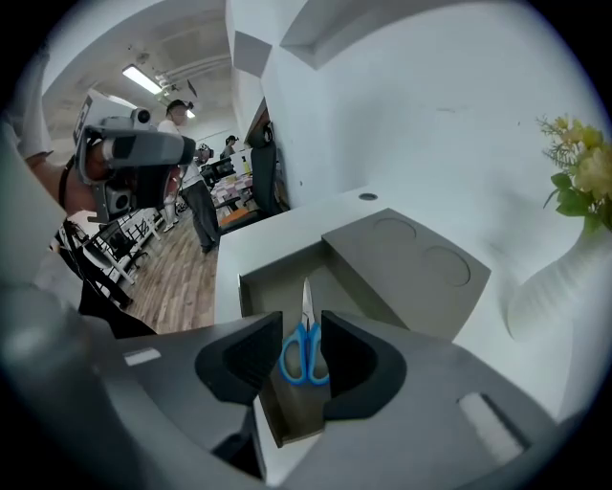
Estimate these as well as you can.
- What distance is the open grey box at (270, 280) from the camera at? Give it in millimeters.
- 263 mm
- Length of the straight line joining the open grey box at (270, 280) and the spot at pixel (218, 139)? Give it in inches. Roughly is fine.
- 263 in
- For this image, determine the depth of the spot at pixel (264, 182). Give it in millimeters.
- 977 mm
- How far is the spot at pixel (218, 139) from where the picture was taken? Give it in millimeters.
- 4399 mm
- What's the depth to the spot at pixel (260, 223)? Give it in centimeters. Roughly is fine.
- 46 cm
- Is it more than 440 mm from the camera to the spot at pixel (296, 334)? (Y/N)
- N
